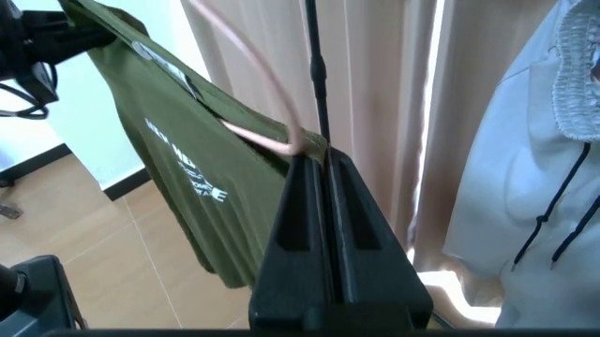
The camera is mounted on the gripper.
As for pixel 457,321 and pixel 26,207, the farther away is pixel 26,207.
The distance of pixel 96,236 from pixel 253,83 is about 1.14 meters.
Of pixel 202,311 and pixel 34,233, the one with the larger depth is pixel 34,233.
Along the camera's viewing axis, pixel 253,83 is 1.25 meters out.
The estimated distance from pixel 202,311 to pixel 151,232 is 0.55 meters.
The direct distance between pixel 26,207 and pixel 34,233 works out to 0.31 meters.
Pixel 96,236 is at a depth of 1.54 meters.
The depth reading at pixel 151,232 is 1.48 meters.
